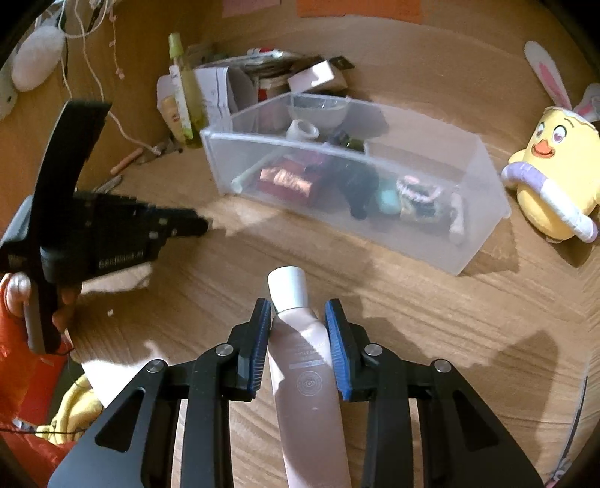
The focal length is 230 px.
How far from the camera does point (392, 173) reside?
130 millimetres

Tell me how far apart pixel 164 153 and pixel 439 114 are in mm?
482

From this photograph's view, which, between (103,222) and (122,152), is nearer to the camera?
(103,222)

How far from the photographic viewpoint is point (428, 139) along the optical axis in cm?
21.9

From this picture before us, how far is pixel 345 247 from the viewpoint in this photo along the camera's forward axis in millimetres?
185

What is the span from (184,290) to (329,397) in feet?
0.438

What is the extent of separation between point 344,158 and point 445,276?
12.1 centimetres

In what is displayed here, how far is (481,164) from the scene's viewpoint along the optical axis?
0.159 m

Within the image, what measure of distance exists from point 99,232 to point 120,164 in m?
0.376

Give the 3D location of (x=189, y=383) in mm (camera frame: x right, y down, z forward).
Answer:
(-36, 46, 64)

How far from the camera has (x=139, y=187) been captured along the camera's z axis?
0.289 meters

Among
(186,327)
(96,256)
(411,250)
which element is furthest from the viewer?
(411,250)

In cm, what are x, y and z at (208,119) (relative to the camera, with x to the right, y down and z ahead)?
(-14.9, -22.1, 33.2)

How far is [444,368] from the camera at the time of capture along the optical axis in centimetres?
6.2

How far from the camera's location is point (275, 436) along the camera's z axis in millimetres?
97

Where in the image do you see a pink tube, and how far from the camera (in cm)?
(304, 360), 9.6 cm

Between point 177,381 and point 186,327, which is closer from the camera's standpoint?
point 177,381

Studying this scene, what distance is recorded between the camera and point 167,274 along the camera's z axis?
17.7 cm
